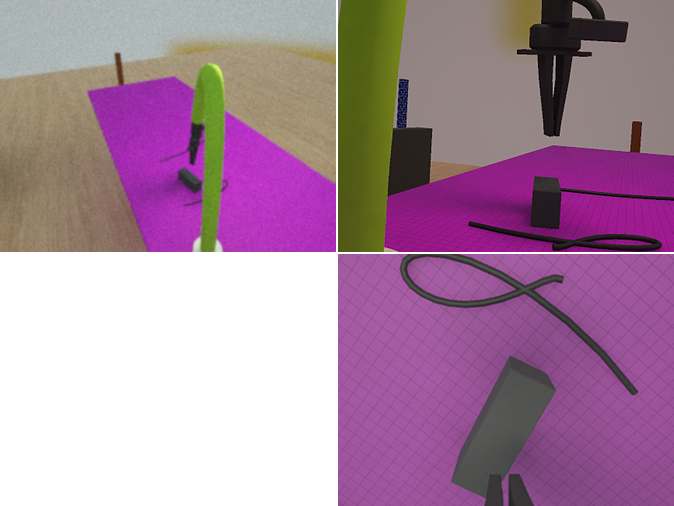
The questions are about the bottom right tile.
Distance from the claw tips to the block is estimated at 0.070m.
